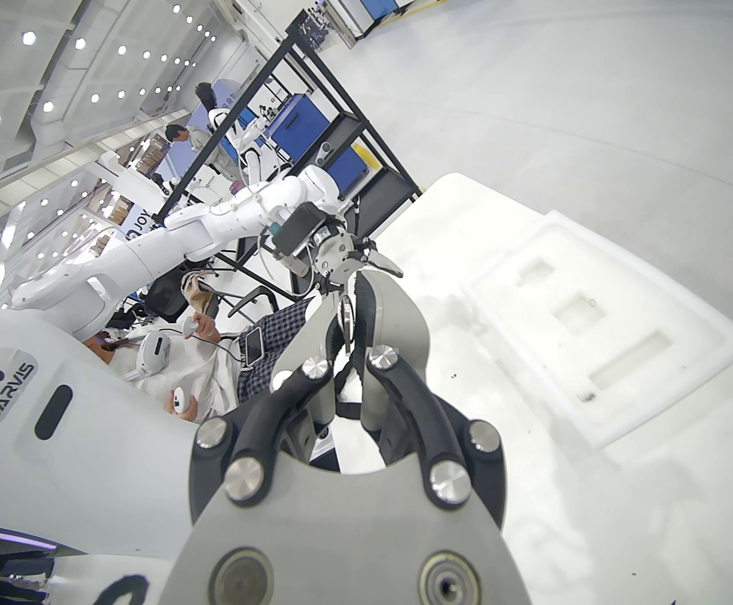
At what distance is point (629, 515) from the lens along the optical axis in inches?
10.38

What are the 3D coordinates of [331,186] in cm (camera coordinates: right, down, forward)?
(-4.9, -18.3, 47.7)

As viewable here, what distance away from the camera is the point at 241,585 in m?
0.043

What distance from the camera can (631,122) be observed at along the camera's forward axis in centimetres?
115.0

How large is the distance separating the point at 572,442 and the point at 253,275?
1.204m

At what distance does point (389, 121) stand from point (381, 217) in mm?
2312

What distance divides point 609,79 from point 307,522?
88.59 inches

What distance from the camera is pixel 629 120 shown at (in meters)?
1.165

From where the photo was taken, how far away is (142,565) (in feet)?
1.144

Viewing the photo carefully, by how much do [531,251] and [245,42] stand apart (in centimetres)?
745.7

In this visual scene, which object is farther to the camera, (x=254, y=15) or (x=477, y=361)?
(x=254, y=15)

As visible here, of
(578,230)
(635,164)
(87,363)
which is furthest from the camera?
(635,164)

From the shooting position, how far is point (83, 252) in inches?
192.30

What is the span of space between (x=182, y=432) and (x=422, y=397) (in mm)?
536

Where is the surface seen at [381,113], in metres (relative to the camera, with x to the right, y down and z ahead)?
(0.277, -2.156, 3.244)

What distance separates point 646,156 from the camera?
3.442 ft

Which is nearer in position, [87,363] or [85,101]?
[87,363]

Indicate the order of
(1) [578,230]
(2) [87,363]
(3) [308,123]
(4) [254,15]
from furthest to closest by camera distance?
(4) [254,15]
(3) [308,123]
(1) [578,230]
(2) [87,363]

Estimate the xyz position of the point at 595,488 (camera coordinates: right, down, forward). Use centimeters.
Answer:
(28.3, 23.6, 29.5)

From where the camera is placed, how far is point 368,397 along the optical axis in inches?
3.53

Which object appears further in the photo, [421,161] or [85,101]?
[85,101]

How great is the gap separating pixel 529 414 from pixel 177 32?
7830mm

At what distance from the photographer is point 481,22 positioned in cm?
270.4
